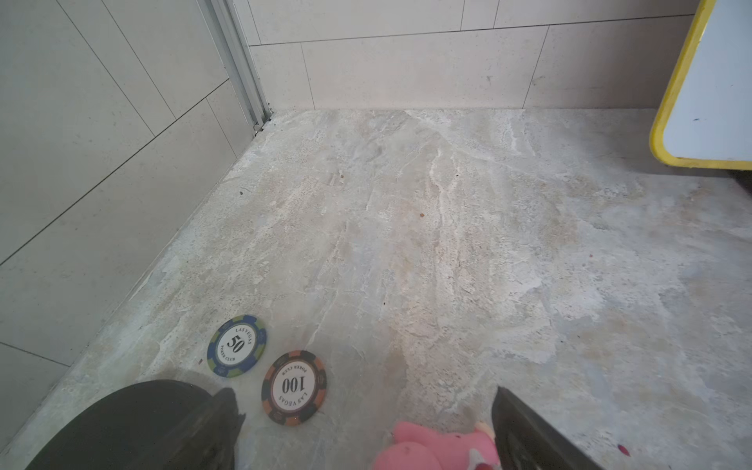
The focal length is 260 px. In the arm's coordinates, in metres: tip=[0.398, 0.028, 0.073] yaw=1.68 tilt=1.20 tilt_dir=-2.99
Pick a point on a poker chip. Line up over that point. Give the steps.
Poker chip: pixel (293, 389)
Where the gripper would land: (377, 429)
Gap right in the image: about -0.049 m
Gap up in the image: about 0.019 m
Image right, in the arm's axes = (cos(yaw), sin(yaw)) = (cos(1.68), sin(1.68)) = (-0.109, 0.994)
Image up, in the arm's axes = (-sin(yaw), cos(yaw)) = (-0.994, -0.109)
Move = gap right * image right + gap up * image up = -0.049 * (-0.109, 0.994) + 0.019 * (-0.994, -0.109) = (-0.014, -0.051) m
New position = tip + move = (0.398, 0.028) + (-0.014, -0.051) = (0.384, -0.023) m
Distance to move = sqrt((-0.014)^2 + (-0.051)^2) = 0.053 m
Already lined up (within 0.02 m)? 0.053 >= 0.02, so no
